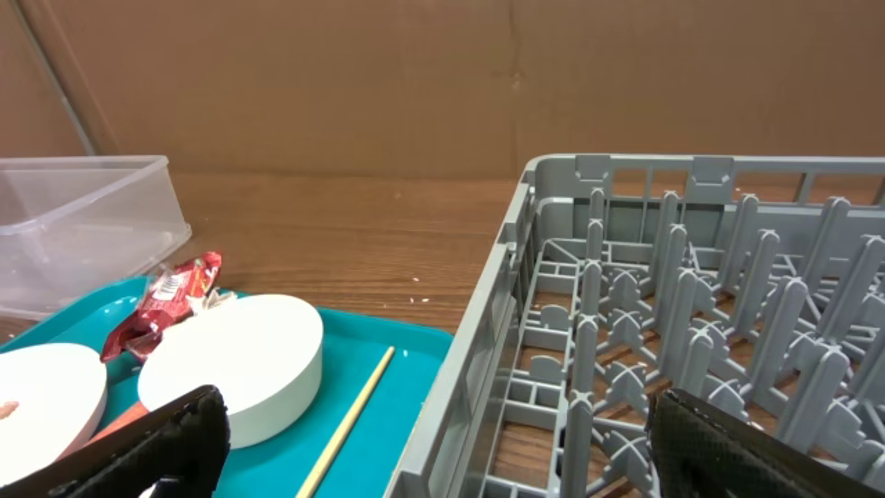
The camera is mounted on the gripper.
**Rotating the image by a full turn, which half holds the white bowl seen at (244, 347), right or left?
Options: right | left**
left

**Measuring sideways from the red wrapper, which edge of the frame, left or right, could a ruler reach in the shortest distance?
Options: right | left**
left

